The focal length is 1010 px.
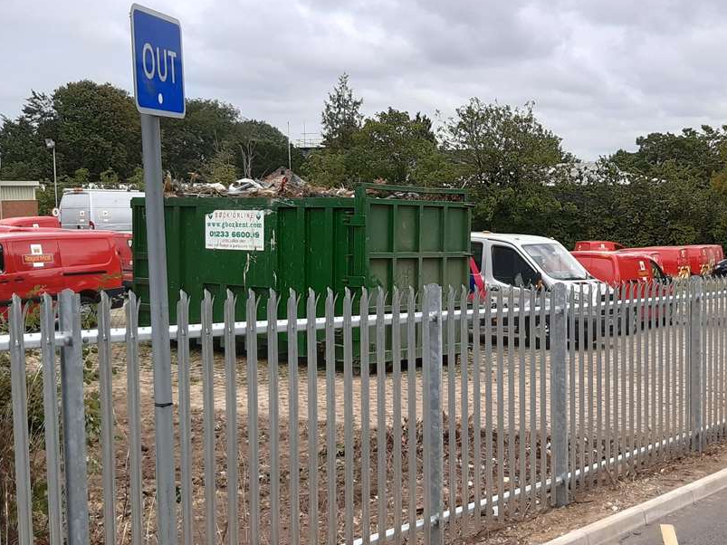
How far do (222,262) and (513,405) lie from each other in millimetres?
8594

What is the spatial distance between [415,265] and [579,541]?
7576 millimetres

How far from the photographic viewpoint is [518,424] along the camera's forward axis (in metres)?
7.60

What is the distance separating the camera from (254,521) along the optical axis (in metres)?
5.16

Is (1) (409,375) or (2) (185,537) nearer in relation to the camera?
(2) (185,537)

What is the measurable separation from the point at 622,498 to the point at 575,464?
539 millimetres

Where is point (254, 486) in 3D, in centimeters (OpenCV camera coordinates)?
(-53, 106, 505)

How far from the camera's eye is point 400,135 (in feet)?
141

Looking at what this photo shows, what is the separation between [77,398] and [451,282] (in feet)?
33.9

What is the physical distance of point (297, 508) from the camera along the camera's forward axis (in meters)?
5.23

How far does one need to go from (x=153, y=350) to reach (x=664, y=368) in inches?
207

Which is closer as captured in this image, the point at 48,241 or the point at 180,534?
the point at 180,534

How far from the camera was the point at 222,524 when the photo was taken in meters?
7.02

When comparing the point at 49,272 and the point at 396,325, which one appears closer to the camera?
the point at 396,325

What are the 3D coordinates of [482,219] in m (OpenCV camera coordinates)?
(4.40, -1.96, 37.46)

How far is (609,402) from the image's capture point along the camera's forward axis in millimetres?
7903

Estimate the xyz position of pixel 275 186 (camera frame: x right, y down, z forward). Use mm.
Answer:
(-1254, -1253, 15299)

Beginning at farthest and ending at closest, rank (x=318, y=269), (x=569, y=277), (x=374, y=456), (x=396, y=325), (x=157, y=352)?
(x=569, y=277)
(x=318, y=269)
(x=374, y=456)
(x=396, y=325)
(x=157, y=352)

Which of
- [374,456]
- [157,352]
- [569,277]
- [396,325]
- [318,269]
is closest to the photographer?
[157,352]

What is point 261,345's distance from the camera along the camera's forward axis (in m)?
12.7

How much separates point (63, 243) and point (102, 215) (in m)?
12.9

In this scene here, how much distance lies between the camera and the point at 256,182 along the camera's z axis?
15881 millimetres

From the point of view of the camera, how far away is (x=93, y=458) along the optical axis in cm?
740
